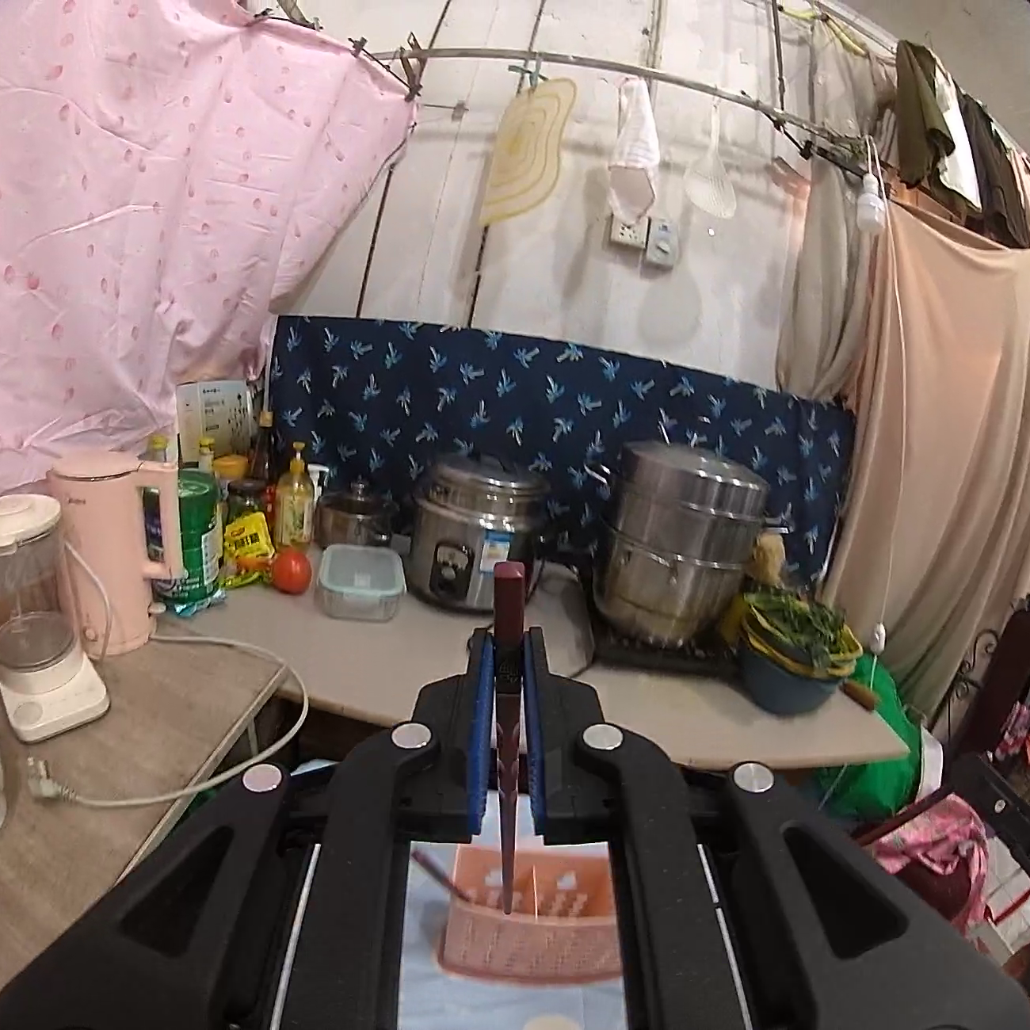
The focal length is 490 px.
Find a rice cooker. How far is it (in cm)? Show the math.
Location: (473, 532)
Opposite edges: (463, 612), (487, 458)
Span in the image = √((487 - 463)² + (612 - 458)²) = 156 px
True span ≈ 27.8 cm
Depth = focal length · true span / span in the image = 490 · 27.8 / 156 = 87.3 cm
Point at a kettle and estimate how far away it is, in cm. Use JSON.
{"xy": [110, 547], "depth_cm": 44.6}
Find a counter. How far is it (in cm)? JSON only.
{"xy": [387, 665], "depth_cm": 67.8}
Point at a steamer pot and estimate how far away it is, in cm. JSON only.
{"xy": [681, 538], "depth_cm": 73.1}
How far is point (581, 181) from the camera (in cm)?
100.8
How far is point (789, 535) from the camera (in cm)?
100.9
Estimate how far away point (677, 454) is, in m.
0.75
